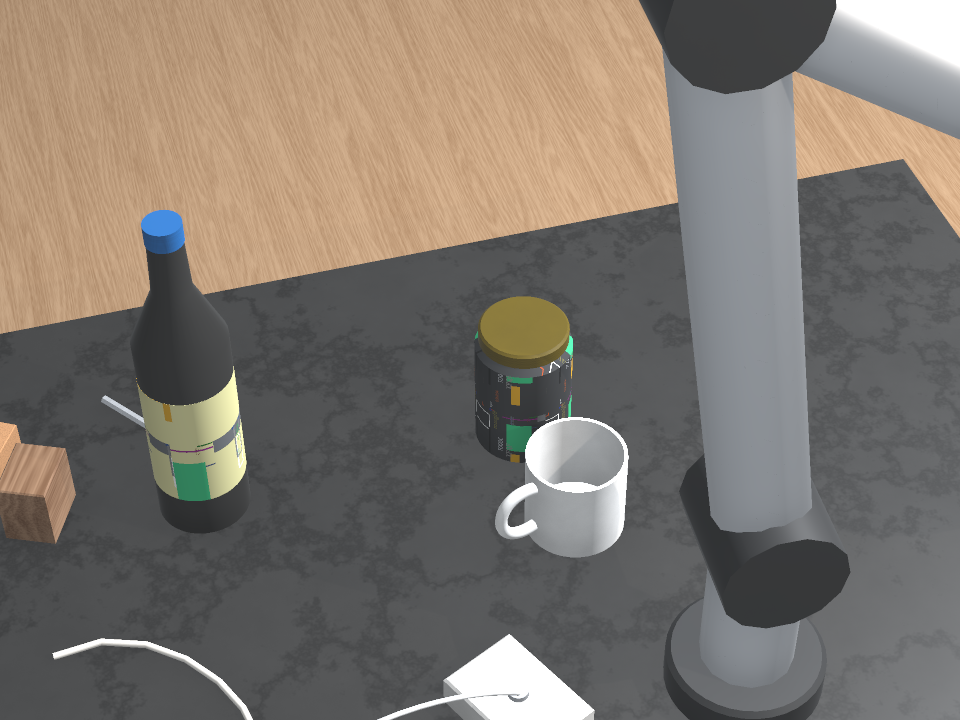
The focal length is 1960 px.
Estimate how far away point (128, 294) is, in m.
2.98
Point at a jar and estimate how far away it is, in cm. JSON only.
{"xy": [520, 373], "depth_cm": 158.7}
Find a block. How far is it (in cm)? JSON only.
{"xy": [36, 493], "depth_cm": 156.5}
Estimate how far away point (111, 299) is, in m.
2.98
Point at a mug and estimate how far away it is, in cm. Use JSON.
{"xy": [575, 467], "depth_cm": 163.1}
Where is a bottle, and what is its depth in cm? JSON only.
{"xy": [187, 390], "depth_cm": 149.7}
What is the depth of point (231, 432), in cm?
155.6
